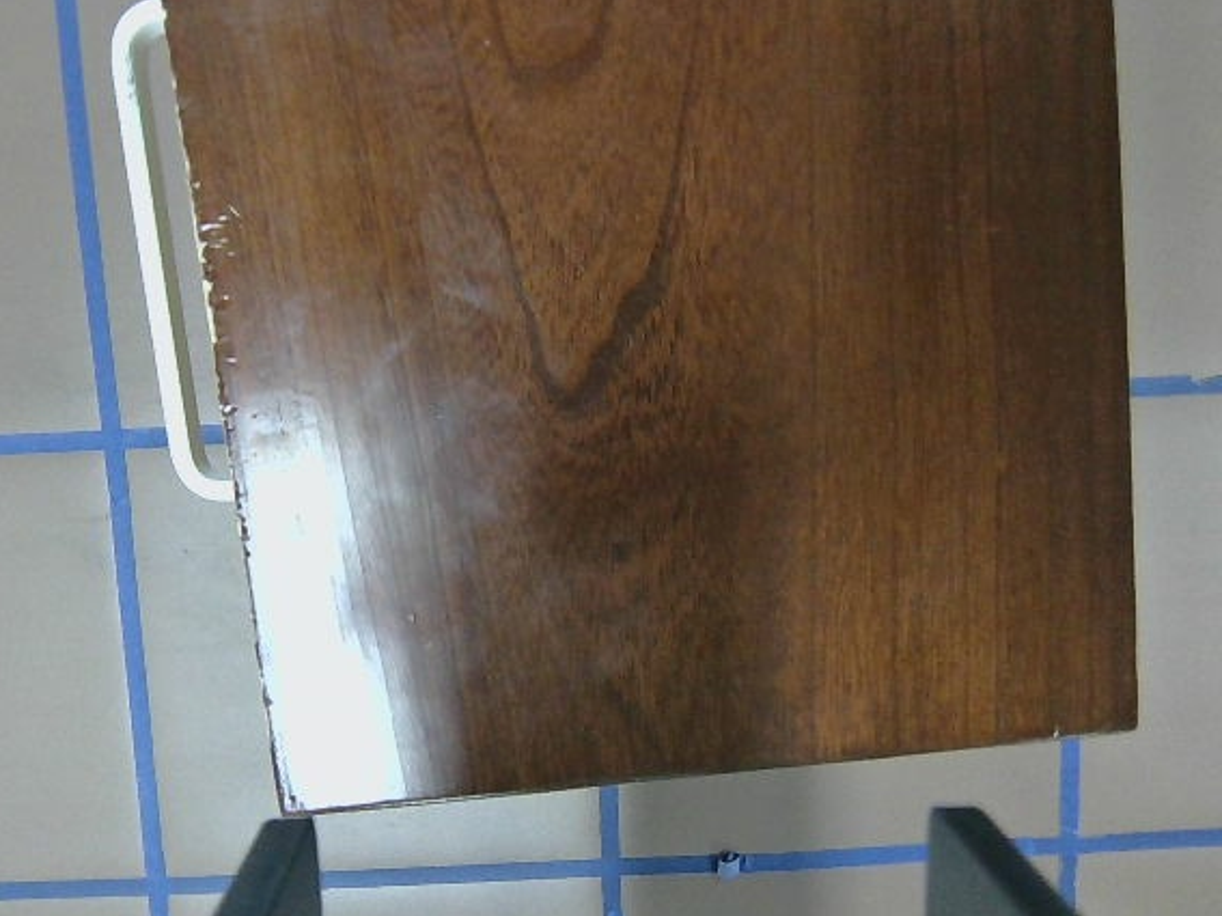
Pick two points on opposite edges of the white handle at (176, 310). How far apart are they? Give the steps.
True span: about 16.4 cm
Edges: (132, 7), (203, 496)
Span in the image = sqrt((203 - 132)^2 + (496 - 7)^2) = 494 px
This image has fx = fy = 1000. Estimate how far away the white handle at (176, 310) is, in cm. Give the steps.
Distance from the camera = focal length * true span / span in the image = 1000 * 16.4 / 494 = 33.2 cm
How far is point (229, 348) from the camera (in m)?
0.29
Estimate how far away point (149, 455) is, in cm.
50.6
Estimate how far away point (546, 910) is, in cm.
53.6
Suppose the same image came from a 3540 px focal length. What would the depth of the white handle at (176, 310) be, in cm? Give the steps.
Distance from the camera = focal length * true span / span in the image = 3540 * 16.4 / 494 = 117.5 cm
